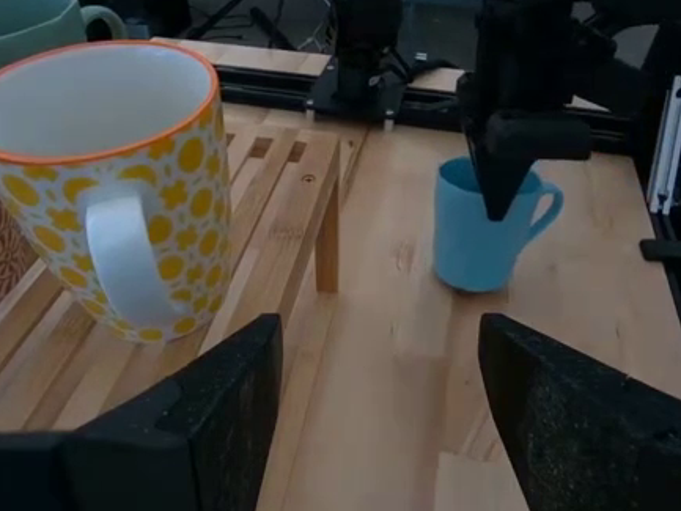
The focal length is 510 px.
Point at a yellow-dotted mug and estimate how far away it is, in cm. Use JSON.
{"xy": [92, 121], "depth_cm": 20.3}
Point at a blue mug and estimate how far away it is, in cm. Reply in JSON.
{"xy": [480, 244], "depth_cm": 42.1}
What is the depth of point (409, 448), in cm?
36.5
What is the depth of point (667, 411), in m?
0.064
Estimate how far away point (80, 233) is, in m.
0.167
